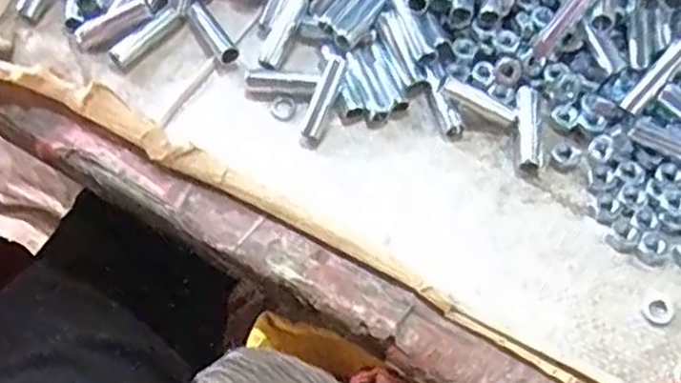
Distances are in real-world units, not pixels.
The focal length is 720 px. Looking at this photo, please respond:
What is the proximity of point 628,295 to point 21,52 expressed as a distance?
0.332 meters

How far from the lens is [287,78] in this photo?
38.6 cm

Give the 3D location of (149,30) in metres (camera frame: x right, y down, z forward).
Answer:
(-0.104, -0.087, 0.388)

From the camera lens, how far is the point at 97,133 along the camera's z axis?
0.369 metres

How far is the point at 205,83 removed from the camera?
15.06 inches

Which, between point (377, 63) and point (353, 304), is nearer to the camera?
point (353, 304)

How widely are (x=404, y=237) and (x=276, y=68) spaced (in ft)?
0.383

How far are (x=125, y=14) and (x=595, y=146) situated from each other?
0.257m

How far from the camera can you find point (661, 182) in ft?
1.148

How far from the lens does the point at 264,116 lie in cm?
37.6

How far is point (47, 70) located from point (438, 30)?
0.205 metres

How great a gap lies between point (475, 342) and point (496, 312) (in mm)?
17

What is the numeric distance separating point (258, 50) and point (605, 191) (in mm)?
194

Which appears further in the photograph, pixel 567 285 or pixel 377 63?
pixel 377 63

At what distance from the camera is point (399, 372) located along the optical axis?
1.081 feet

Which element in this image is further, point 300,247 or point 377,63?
point 377,63

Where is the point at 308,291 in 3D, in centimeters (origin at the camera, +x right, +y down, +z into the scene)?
(-1.5, 4.7, 33.5)

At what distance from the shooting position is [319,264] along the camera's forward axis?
343 mm

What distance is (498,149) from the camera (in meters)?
0.370

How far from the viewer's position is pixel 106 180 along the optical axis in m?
0.366

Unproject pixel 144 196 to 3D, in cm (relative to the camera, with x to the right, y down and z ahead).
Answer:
(-9.8, 0.3, 36.0)
